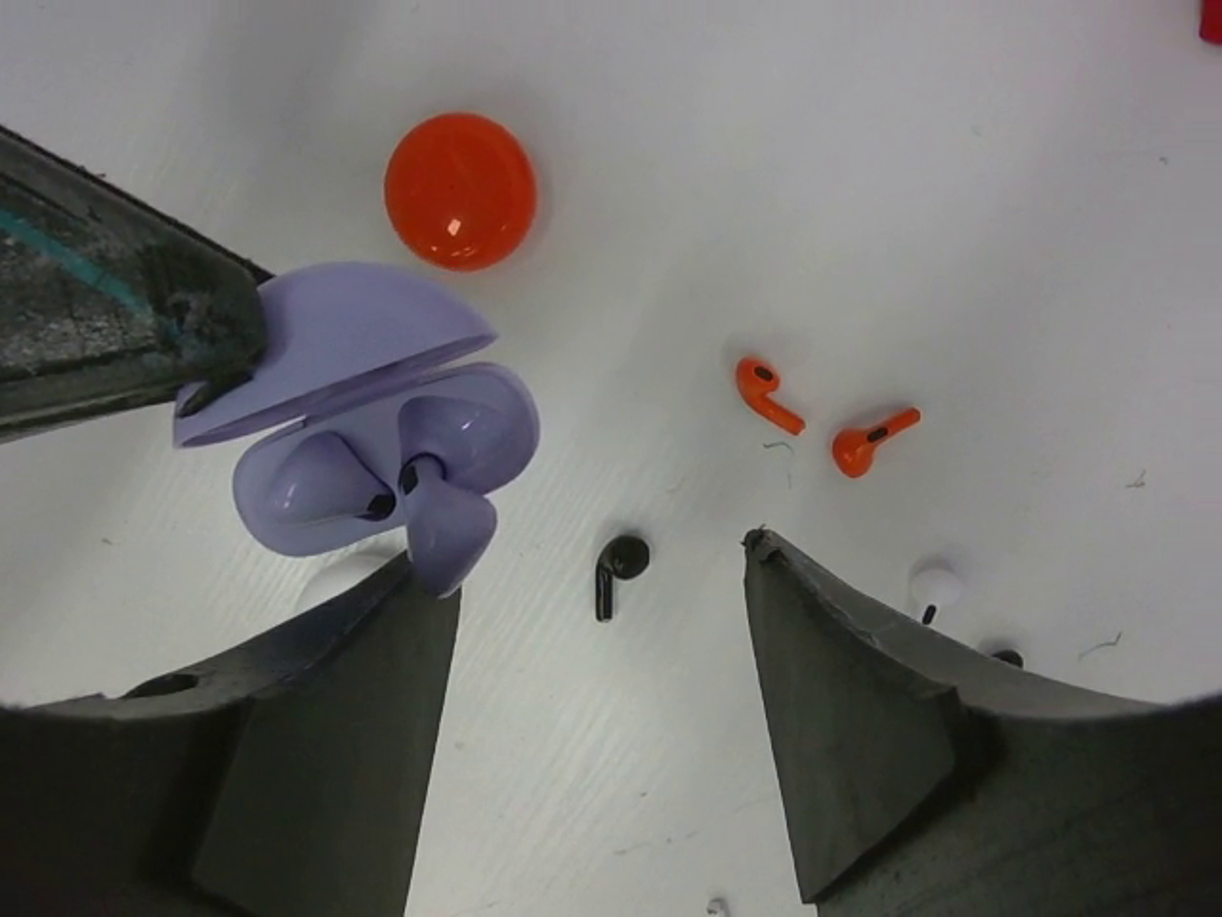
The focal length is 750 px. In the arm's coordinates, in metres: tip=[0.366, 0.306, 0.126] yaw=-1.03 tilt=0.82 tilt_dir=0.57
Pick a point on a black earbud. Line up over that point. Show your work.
Black earbud: pixel (625, 554)
Spot straight below the gripper: (614, 486)
Gap right in the picture ≈ 0.004 m
Gap up in the picture ≈ -0.023 m
Picture right, in the arm's axes = (cos(yaw), sin(yaw)) = (cos(-1.03), sin(-1.03)) = (0.515, -0.857)
Picture up, in the arm's axes = (-sin(yaw), cos(yaw)) = (0.857, 0.515)
Move = gap right × picture right + gap up × picture up = 0.004 × (0.515, -0.857) + (-0.023) × (0.857, 0.515) = (-0.018, -0.015) m
Goal = tip + move = (0.366, 0.306) + (-0.018, -0.015) = (0.348, 0.291) m
Distance to move = √((-0.018)² + (-0.015)²) = 0.023 m
Lined up before the move (within 0.02 m)? 0.023 ≥ 0.02, so no
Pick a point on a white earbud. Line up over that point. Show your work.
White earbud: pixel (936, 587)
Spot straight below the gripper: (614, 486)
Gap right in the picture ≈ 0.112 m
Gap up in the picture ≈ -0.036 m
Picture right, in the arm's axes = (cos(yaw), sin(yaw)) = (cos(-1.03), sin(-1.03)) = (0.515, -0.857)
Picture up, in the arm's axes = (-sin(yaw), cos(yaw)) = (0.857, 0.515)
Move = gap right × picture right + gap up × picture up = 0.112 × (0.515, -0.857) + (-0.036) × (0.857, 0.515) = (0.027, -0.115) m
Goal = tip + move = (0.366, 0.306) + (0.027, -0.115) = (0.393, 0.191) m
Distance to move = √(0.027² + (-0.115)²) = 0.118 m
Lined up before the move (within 0.02 m)? 0.118 ≥ 0.02, so no
